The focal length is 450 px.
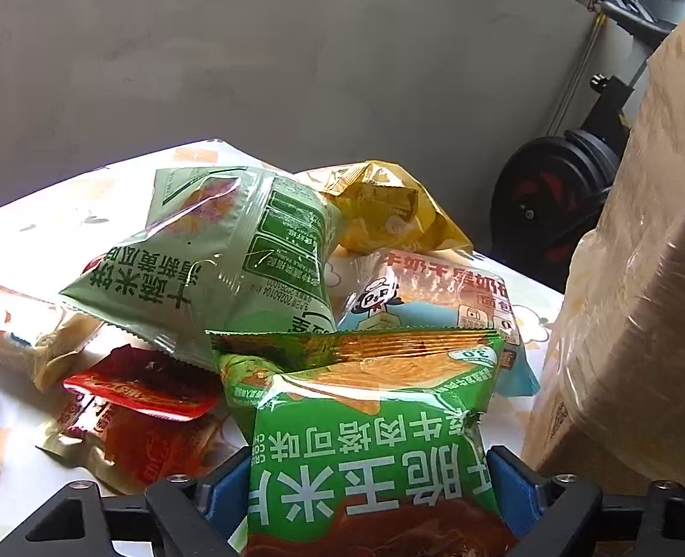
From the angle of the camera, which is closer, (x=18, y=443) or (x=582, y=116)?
(x=18, y=443)

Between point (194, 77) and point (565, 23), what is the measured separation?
43.82 inches

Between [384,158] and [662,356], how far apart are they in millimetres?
1220

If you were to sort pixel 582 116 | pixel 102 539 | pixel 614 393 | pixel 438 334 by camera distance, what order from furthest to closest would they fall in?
pixel 582 116
pixel 438 334
pixel 614 393
pixel 102 539

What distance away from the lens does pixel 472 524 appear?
10.0 cm

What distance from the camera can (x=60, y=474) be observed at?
16.2 centimetres

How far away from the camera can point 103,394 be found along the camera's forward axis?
16.5 cm

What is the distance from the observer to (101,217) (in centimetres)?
36.2

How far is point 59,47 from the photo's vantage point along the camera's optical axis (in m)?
0.786

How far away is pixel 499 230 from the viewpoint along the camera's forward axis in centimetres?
132.1

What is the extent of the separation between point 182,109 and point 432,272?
94.7cm

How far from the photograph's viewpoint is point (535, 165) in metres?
1.168

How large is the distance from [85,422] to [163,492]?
0.427 feet

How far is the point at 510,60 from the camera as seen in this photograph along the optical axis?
47.12 inches

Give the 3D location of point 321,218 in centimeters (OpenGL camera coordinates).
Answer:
(-1.2, 3.4, -25.8)

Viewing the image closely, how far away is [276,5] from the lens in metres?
0.930

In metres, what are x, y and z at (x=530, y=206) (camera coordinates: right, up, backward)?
(0.521, 0.216, -1.188)

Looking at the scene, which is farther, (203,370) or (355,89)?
(355,89)

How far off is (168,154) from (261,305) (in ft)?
1.310

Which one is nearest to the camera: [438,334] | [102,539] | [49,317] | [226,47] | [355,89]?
[102,539]

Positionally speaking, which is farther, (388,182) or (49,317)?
(388,182)

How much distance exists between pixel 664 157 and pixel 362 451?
0.141m

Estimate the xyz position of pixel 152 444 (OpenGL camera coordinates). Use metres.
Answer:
(-0.088, -0.072, -0.183)
